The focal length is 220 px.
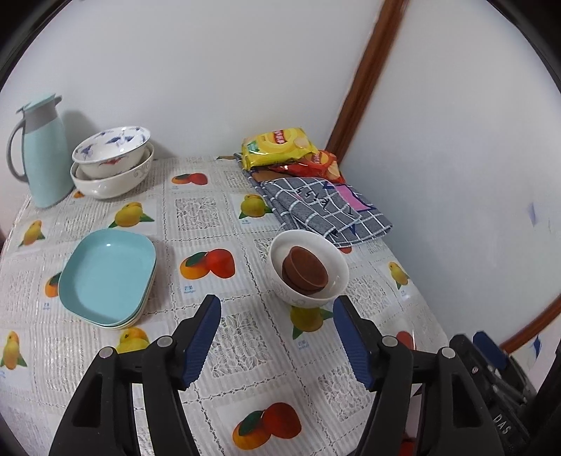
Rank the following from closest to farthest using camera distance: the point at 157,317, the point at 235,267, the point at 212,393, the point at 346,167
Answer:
the point at 212,393
the point at 157,317
the point at 235,267
the point at 346,167

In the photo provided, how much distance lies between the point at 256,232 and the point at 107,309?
0.918 ft

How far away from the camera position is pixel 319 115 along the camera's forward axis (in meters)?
0.61

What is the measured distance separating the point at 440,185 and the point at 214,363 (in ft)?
2.04

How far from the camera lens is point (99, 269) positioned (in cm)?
22.9

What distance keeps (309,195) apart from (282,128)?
29.0cm

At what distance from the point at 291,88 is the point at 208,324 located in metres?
0.63

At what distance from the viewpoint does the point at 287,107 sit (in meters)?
0.54

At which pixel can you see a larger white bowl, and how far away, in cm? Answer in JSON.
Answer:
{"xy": [111, 178], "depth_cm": 27.9}

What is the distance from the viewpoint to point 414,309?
356mm

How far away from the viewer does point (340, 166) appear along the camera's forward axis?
732 millimetres

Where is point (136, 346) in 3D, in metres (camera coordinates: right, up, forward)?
(-0.170, -0.124, 0.199)

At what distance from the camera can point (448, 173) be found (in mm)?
402

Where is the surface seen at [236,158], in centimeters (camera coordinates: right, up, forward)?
(-11.1, 23.7, 55.5)

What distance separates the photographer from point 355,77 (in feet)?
1.69

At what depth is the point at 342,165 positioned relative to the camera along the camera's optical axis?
0.72 m

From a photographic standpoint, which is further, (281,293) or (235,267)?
(235,267)

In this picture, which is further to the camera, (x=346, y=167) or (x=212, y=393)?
(x=346, y=167)

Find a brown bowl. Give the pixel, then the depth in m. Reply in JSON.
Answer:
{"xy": [304, 270], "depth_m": 0.295}
